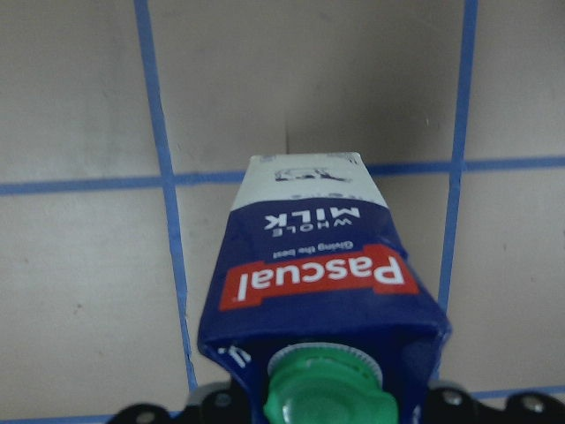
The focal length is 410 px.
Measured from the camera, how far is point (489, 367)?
1.340 feet

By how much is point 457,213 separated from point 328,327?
28.3cm

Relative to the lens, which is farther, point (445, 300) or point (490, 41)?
point (445, 300)

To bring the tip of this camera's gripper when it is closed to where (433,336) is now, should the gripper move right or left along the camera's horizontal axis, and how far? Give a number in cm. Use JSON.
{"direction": "right", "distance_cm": 2.7}

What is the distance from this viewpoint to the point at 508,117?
0.33 meters

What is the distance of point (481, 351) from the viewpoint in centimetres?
40.1

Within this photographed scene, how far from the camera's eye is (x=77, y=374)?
390mm

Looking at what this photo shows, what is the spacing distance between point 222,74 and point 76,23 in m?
0.11

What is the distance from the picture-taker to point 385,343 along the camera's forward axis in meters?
0.11

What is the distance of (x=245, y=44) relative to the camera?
0.30 metres

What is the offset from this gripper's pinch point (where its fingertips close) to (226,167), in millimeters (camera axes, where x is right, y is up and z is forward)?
(-58, 94, 170)

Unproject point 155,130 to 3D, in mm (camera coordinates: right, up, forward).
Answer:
(-99, 63, 318)

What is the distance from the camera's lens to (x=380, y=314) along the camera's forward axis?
10.8 cm

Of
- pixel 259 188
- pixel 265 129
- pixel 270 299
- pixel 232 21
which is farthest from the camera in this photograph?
pixel 265 129

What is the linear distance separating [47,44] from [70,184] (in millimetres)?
104

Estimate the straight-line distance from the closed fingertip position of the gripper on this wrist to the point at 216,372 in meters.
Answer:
0.27

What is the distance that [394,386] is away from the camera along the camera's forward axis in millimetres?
116

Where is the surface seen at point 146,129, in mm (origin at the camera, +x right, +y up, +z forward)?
(-106, 64, 317)

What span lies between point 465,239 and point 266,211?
25.5 cm

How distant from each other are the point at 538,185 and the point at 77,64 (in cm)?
38.0

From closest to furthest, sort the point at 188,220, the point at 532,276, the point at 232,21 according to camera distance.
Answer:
the point at 232,21 → the point at 188,220 → the point at 532,276

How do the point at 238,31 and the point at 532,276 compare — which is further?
the point at 532,276

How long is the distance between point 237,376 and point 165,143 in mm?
244

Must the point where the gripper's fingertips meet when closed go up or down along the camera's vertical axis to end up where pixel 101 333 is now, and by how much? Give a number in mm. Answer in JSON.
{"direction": "down", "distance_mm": 54}

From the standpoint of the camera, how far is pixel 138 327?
0.38 m

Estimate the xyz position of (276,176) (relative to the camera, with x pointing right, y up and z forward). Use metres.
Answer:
(-0.004, 0.018, 0.208)

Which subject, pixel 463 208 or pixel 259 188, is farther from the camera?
pixel 463 208
